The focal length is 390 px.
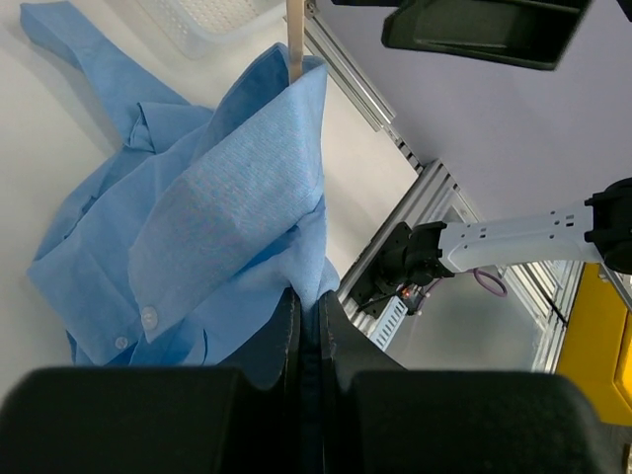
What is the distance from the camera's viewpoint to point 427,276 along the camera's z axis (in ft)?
1.976

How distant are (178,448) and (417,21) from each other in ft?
0.595

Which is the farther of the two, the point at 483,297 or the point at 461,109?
the point at 483,297

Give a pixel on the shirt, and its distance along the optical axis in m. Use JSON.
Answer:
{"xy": [228, 197], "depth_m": 0.156}

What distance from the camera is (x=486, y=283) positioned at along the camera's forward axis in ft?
2.815

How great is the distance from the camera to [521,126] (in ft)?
2.310

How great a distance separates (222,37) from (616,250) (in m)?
0.526

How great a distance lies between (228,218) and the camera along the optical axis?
0.159m

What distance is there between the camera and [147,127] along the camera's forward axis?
50.4cm

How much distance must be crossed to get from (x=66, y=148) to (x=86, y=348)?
24.4cm

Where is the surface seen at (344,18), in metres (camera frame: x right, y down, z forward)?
(0.050, -0.420, 0.721)

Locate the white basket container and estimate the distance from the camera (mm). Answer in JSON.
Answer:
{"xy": [208, 20], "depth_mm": 613}

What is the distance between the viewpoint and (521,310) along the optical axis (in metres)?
0.916

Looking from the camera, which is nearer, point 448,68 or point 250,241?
point 250,241

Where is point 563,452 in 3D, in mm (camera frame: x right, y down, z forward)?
(19, 16, 29)

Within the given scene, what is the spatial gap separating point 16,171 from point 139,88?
0.187 m

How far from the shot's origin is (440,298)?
0.767 m

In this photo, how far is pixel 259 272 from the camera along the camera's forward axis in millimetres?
163

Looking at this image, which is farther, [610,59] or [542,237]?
[610,59]
